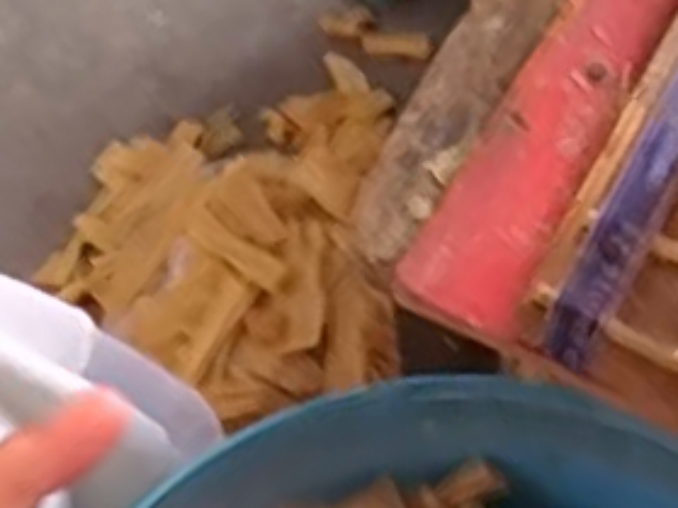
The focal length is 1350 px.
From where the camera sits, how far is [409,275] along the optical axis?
40.6cm

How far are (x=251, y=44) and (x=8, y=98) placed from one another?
0.17 metres

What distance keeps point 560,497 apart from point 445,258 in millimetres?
185

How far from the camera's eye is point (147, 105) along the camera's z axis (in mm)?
986

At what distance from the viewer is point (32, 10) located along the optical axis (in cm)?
101.4

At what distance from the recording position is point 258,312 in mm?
802

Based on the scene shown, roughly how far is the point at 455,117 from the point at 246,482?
153mm

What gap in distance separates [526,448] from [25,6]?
0.63 meters

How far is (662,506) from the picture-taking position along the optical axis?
549 mm

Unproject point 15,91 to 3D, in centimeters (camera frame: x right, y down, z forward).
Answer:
(-21.7, -10.9, 97.7)

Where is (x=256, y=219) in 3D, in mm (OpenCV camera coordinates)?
(-51, -21, 873)

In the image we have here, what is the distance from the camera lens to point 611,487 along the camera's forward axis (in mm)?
532

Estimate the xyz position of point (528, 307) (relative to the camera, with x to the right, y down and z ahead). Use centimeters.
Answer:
(5.3, 1.5, 37.7)

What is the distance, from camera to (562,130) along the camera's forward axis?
42.5cm

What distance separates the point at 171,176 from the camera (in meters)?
0.93

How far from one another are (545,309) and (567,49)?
0.10m

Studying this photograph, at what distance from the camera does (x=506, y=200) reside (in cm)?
41.4
